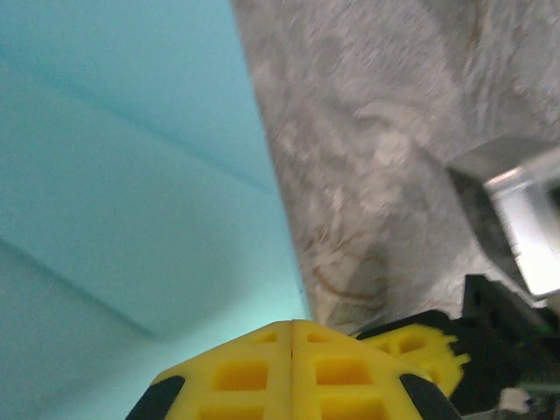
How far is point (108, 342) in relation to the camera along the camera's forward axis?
8.9cm

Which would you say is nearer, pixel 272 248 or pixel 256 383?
pixel 256 383

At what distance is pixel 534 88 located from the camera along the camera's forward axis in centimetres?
22.3

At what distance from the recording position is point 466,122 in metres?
0.178

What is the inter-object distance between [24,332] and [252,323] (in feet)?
0.206

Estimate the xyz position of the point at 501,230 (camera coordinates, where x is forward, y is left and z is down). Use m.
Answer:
(0.104, -0.067, 0.006)

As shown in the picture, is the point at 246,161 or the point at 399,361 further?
the point at 246,161

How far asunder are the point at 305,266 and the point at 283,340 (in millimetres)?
51

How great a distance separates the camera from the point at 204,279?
0.102 m

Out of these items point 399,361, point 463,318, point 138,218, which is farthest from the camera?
point 463,318

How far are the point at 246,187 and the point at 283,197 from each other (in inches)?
0.59

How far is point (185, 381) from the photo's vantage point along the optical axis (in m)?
0.062

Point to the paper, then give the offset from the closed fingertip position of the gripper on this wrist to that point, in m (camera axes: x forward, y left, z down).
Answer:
(131, 175), offset (-0.008, 0.039, -0.044)

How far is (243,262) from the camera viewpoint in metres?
0.110

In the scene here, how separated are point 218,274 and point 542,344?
0.351 feet

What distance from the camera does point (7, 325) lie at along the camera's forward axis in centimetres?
7.5

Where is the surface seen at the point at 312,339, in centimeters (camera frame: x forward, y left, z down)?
(7.9, -0.7, 3.0)

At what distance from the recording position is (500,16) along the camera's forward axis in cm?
18.0
